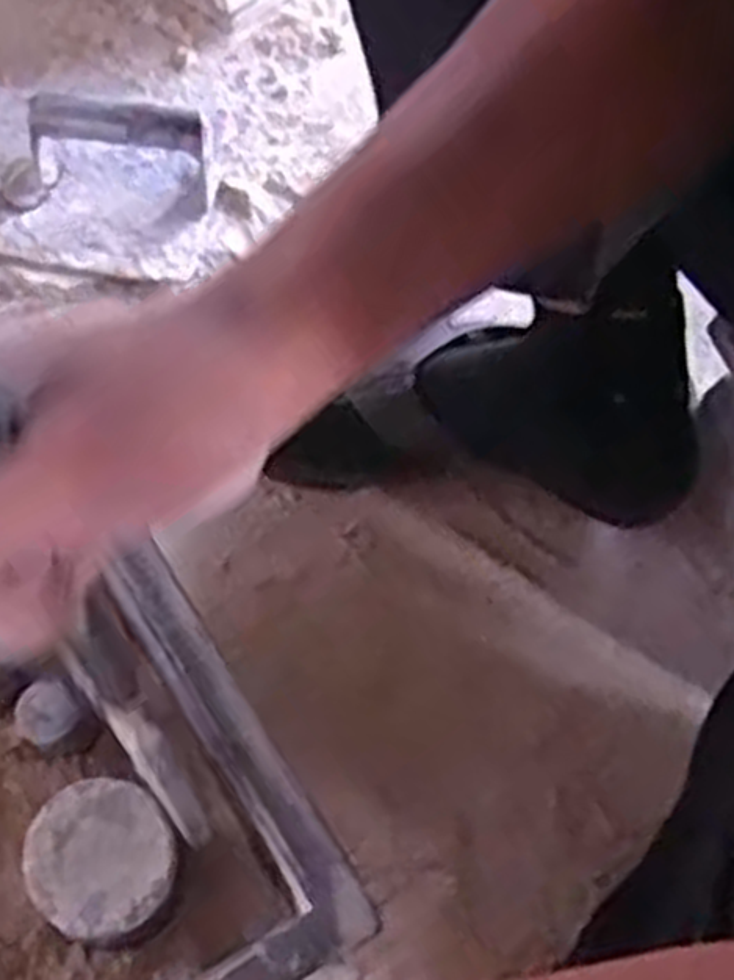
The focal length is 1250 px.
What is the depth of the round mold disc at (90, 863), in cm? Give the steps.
Opposite edges: (99, 777), (99, 948)
True size ~ 6.8 cm
Size in pixels = 948 - 777 = 171 px
Depth = focal length * true size / size in pixels = 1250 * 6.8 / 171 = 49.7 cm
